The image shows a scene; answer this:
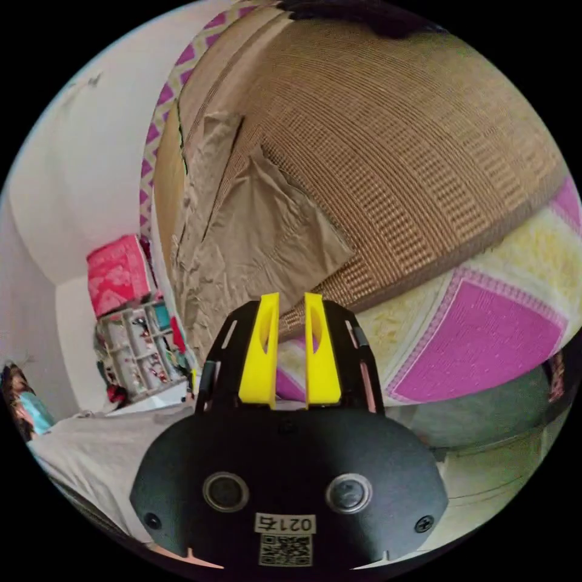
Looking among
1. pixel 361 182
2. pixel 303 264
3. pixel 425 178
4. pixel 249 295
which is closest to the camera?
pixel 425 178

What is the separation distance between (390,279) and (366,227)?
0.081 m

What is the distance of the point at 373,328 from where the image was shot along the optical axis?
261 millimetres

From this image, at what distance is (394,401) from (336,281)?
262 mm

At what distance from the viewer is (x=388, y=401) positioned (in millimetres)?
272

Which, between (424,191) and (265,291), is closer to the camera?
(424,191)

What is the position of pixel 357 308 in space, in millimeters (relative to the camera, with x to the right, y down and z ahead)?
(106, 18, 266)

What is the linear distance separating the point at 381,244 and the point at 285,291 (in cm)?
21.0

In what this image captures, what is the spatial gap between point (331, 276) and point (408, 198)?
0.549 ft

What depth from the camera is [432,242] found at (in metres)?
0.165

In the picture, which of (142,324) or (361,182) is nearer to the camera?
(361,182)

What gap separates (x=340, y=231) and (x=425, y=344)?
0.219 metres

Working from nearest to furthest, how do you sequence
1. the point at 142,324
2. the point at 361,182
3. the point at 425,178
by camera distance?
the point at 425,178 < the point at 361,182 < the point at 142,324

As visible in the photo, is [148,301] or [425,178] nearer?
[425,178]

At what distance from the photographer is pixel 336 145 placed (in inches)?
7.96

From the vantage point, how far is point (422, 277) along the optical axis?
18.8 centimetres

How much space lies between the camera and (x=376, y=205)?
0.199m

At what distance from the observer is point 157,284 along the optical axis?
7.641ft

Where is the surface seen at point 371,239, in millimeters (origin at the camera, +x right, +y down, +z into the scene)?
(112, -81, 220)

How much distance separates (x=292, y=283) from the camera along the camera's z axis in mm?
339

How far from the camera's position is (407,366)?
9.22 inches

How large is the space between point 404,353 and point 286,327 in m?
0.257

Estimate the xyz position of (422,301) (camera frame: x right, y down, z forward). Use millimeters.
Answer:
(181, 6, 197)
